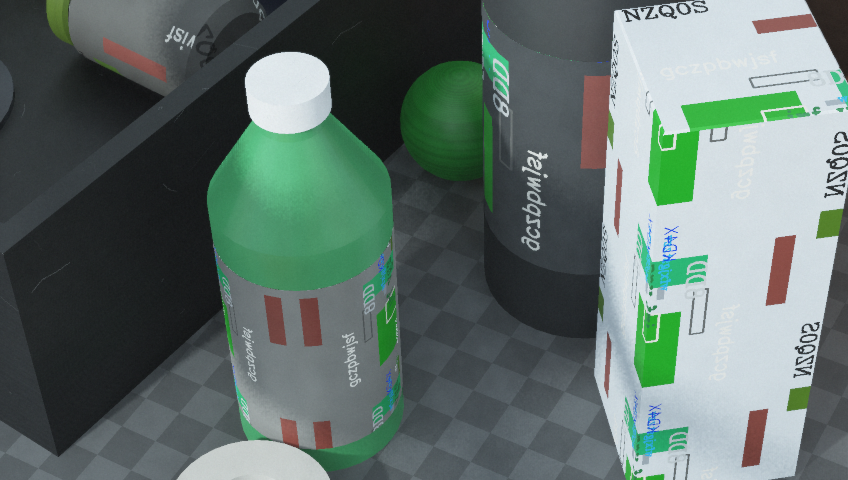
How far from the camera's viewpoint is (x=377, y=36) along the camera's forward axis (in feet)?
2.72

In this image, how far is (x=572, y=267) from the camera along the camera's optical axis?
76.4 cm

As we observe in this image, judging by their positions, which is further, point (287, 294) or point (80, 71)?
point (80, 71)

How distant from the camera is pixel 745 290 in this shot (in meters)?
0.65

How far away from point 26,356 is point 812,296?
30.4 cm

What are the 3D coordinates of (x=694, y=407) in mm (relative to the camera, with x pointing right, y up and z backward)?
(104, -64, -695)

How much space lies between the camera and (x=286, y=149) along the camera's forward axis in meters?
0.65

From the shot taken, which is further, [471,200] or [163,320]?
[471,200]

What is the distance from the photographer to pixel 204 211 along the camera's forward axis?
0.77 metres

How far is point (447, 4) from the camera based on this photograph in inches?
34.21

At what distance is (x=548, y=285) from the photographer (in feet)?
2.55

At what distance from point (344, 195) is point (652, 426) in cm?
15.2

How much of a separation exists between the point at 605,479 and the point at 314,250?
0.552 ft

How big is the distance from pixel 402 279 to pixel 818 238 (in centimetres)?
23.7

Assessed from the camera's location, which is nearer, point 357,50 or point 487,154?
point 487,154

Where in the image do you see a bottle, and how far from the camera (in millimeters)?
[308,271], 664 millimeters

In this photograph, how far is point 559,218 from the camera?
2.449ft

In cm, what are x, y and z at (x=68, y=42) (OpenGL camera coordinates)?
(-18.1, 10.0, -92.2)
